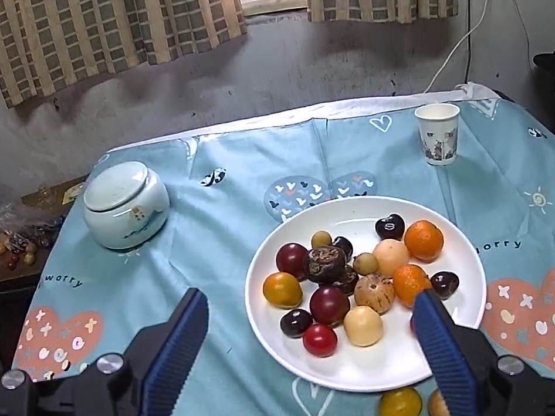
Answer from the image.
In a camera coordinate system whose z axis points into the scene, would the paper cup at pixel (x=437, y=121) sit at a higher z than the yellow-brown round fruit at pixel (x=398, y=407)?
yes
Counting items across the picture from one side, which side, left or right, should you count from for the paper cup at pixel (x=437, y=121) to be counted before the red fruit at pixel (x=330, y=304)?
right
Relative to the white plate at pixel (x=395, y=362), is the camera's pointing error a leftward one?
yes
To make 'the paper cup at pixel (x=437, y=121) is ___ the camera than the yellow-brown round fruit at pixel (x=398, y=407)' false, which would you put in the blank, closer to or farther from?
closer to
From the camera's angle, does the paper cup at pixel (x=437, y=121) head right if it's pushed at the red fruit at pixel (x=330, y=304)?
no
